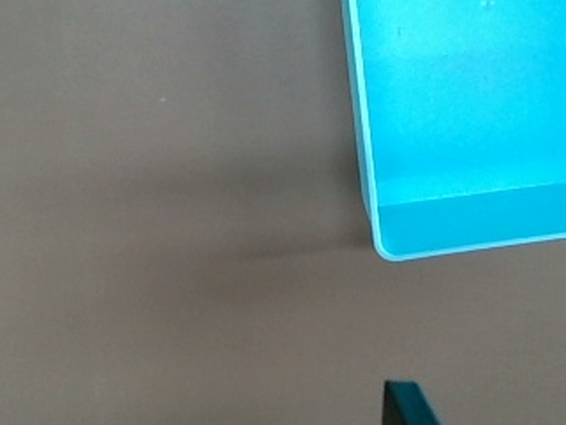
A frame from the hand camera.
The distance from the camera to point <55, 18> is 51.1 centimetres.
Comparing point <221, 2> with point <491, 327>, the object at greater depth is point <491, 327>.
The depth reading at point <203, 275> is 57.3 centimetres.
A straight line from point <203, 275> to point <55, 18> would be 24.0 centimetres long.
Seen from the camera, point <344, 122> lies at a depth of 54.5 centimetres.
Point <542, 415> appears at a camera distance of 62.2 centimetres.
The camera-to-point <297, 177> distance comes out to 55.5 centimetres.
